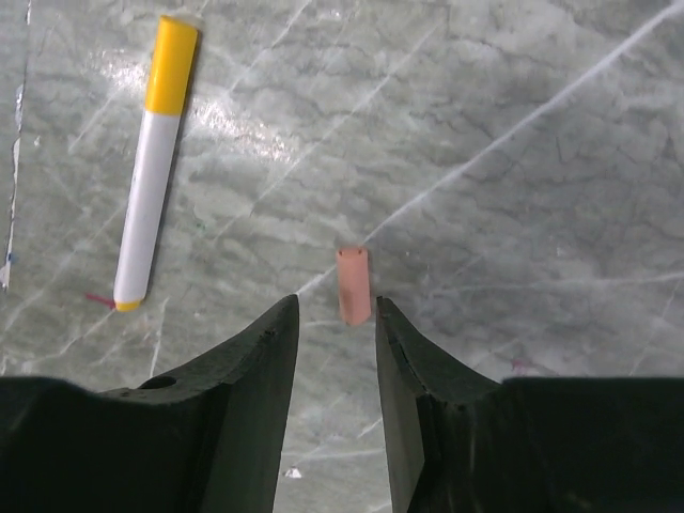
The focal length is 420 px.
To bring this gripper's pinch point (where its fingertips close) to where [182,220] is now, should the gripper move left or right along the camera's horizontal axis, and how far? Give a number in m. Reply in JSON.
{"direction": "left", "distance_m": 0.065}

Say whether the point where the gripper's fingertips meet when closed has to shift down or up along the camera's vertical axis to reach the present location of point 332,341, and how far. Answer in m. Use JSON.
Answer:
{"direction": "down", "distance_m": 0.021}

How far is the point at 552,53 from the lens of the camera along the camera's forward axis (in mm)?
130

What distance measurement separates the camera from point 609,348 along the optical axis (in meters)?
0.172

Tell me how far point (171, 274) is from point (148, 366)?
60mm

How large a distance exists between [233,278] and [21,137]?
0.335 feet

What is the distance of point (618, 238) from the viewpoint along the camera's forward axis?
0.152 m

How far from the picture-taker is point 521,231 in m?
0.156

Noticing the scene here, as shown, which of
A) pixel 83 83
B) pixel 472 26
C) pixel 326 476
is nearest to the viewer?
pixel 472 26

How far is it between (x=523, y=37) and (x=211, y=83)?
106 millimetres

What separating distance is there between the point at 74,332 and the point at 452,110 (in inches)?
8.20

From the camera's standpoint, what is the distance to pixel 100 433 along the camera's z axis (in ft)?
0.133

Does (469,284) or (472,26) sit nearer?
(472,26)

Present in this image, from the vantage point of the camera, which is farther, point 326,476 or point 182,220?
point 326,476

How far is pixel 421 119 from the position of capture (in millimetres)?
144

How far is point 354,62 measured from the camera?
140mm

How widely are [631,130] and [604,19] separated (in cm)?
3.6

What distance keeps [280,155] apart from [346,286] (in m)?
0.058

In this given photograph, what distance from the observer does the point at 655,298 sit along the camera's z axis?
0.160 m

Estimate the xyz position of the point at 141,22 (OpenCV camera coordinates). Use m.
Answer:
(-0.072, -0.080, 0.144)

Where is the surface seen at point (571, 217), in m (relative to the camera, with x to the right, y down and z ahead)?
(0.080, -0.014, 0.151)

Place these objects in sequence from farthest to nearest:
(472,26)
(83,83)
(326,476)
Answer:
(326,476) > (83,83) > (472,26)

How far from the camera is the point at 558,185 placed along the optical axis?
0.147 m

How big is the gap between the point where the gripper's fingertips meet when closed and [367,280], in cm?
2.6

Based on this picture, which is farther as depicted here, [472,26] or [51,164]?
[51,164]

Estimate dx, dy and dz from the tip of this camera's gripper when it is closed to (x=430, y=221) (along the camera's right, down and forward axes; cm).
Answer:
(3.6, -3.1, 1.0)

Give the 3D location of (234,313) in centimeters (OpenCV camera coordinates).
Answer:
(-5.3, 2.7, 19.1)
